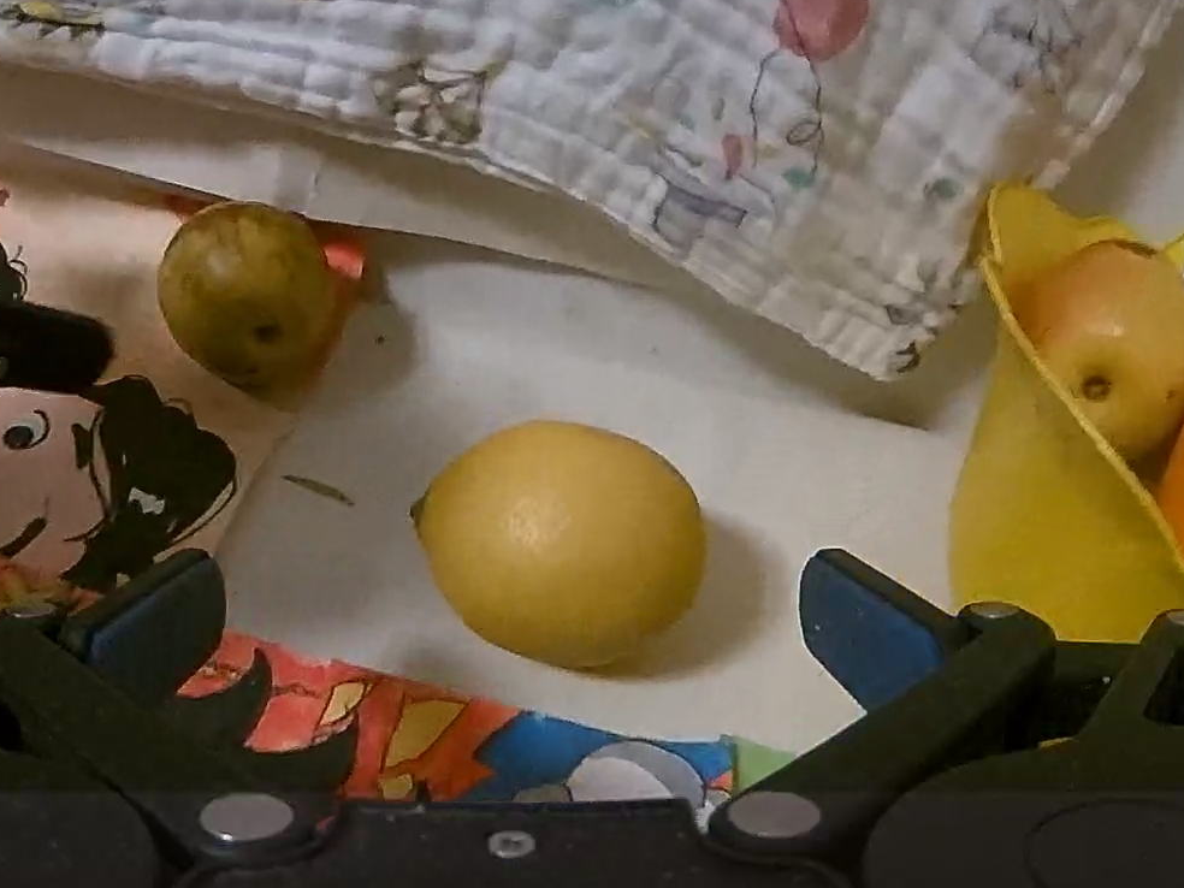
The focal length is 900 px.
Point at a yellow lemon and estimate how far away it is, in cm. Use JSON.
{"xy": [564, 540], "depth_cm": 17.9}
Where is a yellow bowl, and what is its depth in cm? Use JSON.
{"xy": [1053, 530], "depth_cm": 16.1}
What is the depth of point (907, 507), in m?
0.264
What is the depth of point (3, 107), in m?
0.273
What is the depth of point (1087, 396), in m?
0.186
